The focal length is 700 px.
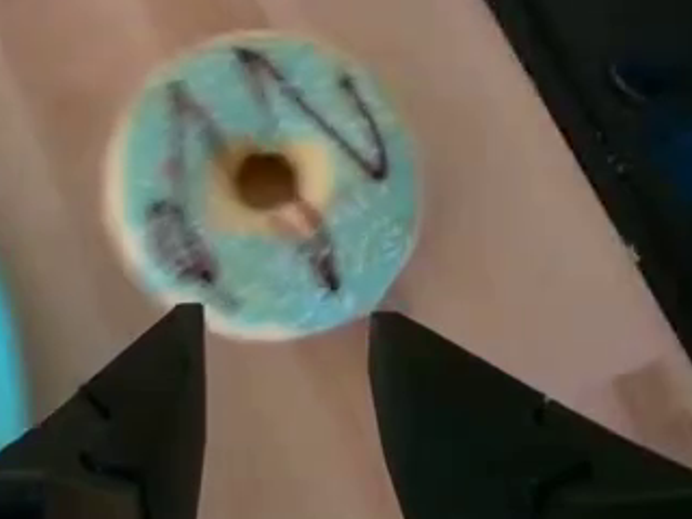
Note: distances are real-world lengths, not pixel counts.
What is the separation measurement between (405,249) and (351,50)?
3.09 inches

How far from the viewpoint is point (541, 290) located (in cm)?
24.0

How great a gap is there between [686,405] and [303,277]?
13.4 cm

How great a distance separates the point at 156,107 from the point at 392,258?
8.1 cm

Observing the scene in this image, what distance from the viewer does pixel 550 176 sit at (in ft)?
0.818

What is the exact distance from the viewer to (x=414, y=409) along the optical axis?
0.302ft

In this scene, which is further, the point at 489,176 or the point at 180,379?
the point at 489,176

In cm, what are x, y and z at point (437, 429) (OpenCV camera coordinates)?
(1.0, 2.0, 8.6)

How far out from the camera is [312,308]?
19.6 cm

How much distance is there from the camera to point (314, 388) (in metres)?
0.216

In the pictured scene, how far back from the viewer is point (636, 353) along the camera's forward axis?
243 millimetres

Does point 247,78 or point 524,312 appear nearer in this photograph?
point 247,78

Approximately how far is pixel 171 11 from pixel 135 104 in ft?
0.174

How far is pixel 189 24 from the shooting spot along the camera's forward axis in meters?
0.231

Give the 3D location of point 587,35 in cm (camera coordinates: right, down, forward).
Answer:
(8.6, -8.2, 26.7)

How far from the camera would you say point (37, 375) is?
197 mm

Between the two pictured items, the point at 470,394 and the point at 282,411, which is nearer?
the point at 470,394

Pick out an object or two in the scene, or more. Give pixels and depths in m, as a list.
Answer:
- green-frosted donut (260, 187): 0.197 m
